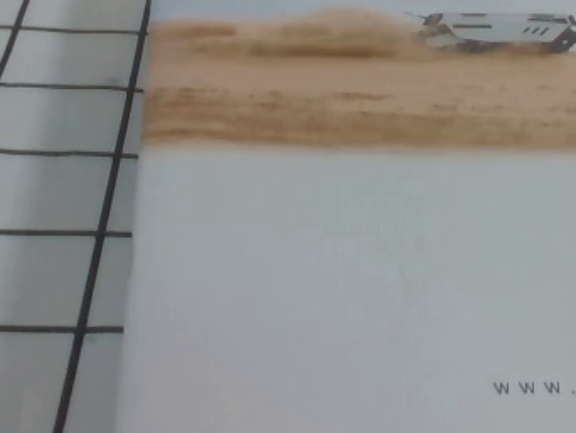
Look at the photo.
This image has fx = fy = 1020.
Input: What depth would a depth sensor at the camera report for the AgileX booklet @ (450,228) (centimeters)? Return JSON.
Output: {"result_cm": 25.6}
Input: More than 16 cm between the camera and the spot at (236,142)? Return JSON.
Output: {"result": true}
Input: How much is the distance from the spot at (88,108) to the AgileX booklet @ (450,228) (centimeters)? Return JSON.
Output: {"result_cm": 17.2}
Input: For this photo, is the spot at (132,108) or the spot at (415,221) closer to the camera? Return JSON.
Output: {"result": "spot at (415,221)"}
